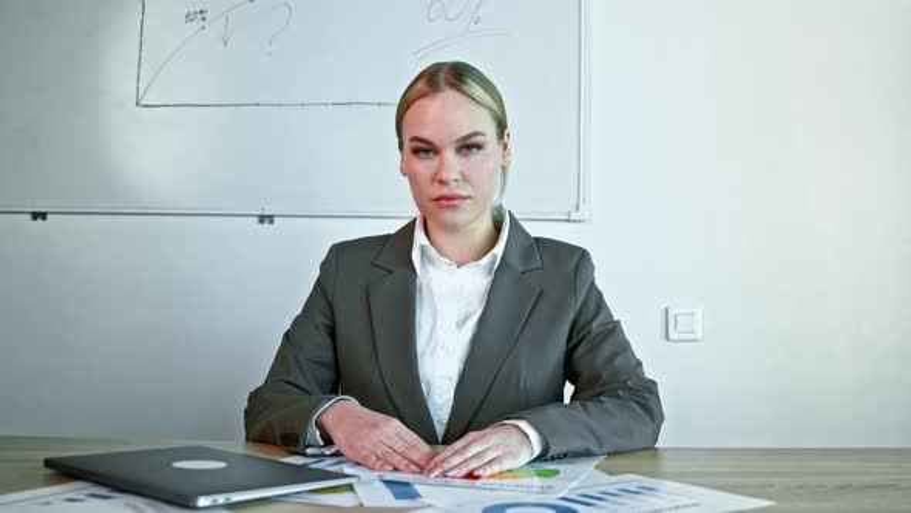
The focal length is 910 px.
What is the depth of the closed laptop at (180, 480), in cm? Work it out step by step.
Edges: (69, 476), (355, 476)
Real size: about 31.7 cm
Apparent size = 355 - 69 = 286 px
Depth = focal length * real size / apparent size = 910 * 31.7 / 286 = 100.9 cm
